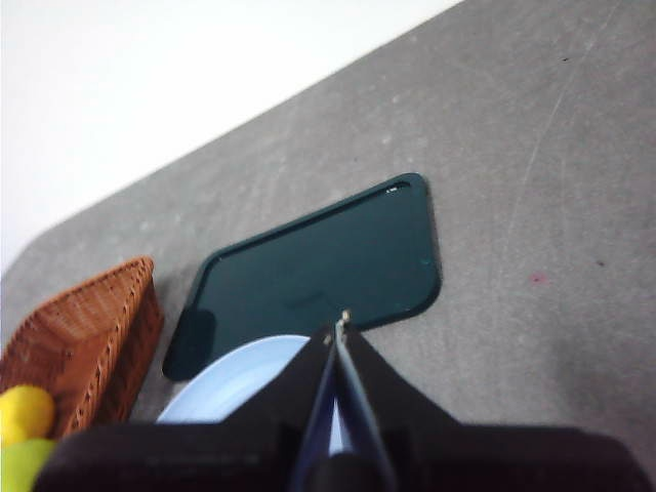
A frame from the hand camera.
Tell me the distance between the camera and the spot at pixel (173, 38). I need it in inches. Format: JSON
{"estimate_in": 28.6}

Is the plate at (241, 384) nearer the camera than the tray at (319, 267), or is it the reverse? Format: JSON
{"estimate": "plate"}

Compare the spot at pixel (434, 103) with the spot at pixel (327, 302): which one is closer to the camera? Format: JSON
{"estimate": "spot at pixel (327, 302)"}

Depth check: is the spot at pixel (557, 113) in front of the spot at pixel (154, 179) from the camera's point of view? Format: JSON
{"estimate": true}

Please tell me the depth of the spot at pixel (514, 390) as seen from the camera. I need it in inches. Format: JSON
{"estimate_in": 10.2}

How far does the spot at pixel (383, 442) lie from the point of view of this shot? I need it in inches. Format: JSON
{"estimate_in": 2.8}

